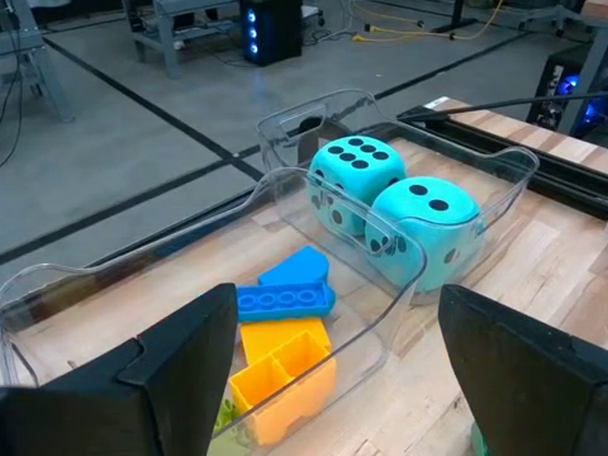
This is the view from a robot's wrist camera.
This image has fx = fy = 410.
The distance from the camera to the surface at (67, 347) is 0.35 metres.
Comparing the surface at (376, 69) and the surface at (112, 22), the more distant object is the surface at (112, 22).
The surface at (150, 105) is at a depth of 2.99 metres.
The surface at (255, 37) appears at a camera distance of 3.52 metres.
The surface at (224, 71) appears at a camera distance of 3.54 metres.
